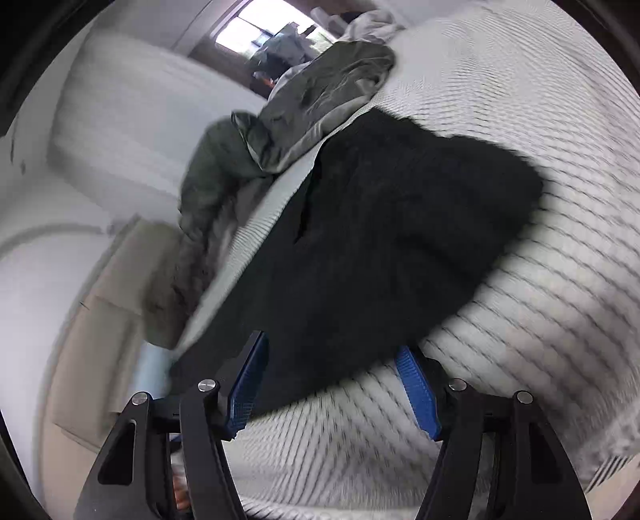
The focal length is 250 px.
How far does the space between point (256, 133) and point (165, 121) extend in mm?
1380

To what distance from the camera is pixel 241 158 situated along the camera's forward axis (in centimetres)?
78.5

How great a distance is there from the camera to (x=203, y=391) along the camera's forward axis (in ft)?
0.224

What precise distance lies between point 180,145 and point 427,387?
2.178 m

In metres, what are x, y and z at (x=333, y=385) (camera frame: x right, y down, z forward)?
(0.005, 0.081, 0.161)

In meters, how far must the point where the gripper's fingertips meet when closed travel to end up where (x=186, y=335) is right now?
0.772

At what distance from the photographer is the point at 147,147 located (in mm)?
1422

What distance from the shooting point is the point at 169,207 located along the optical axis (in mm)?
1829

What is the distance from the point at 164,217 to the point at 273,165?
1721 mm

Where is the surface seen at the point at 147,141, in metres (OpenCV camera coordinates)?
(-1.459, -1.056, 1.396)

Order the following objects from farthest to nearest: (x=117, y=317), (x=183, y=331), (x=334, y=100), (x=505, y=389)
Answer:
(x=117, y=317), (x=183, y=331), (x=334, y=100), (x=505, y=389)

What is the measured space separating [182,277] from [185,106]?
149.9 cm

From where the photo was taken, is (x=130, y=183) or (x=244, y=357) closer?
(x=244, y=357)

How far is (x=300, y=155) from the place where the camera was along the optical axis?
26.75 inches

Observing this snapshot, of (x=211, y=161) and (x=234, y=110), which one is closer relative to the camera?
(x=211, y=161)

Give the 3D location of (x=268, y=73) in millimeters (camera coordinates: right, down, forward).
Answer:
(-736, -2497, 2292)

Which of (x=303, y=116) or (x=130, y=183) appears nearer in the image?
(x=303, y=116)

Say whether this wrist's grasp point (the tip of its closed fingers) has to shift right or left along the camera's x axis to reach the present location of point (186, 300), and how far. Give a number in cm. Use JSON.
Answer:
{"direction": "left", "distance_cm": 51.5}

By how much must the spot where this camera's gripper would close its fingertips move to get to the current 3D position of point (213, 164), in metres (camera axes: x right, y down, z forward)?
(-0.447, -0.458, 0.703)

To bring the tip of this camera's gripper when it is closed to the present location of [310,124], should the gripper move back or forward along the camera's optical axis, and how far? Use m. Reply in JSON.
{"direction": "forward", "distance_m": 0.524}

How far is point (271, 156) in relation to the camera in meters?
0.751

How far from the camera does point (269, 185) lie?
767mm

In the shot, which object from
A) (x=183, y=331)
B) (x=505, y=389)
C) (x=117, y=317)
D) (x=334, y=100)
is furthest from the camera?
(x=117, y=317)

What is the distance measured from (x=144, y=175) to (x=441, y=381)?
234.6 centimetres

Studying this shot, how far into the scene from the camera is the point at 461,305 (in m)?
0.118

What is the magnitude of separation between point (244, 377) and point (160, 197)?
2.301 metres

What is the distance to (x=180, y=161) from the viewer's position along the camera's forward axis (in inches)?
63.64
